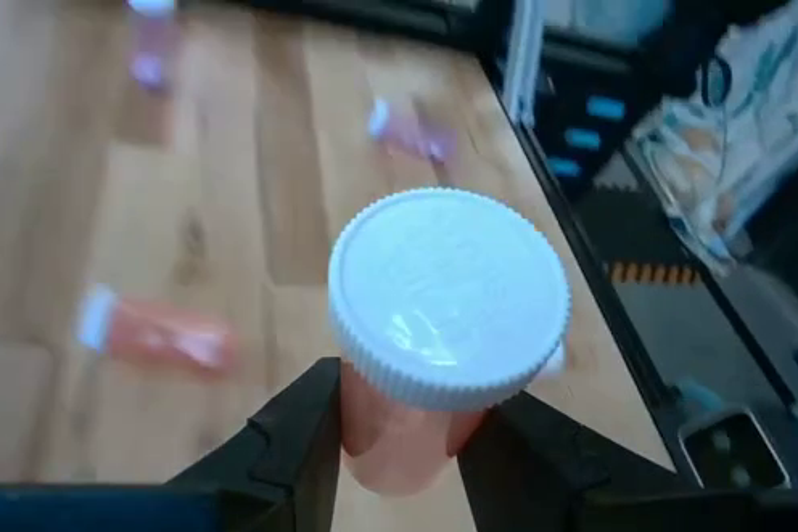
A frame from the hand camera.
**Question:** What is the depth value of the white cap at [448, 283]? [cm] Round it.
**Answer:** 6 cm

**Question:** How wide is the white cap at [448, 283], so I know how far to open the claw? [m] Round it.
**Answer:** 0.03 m

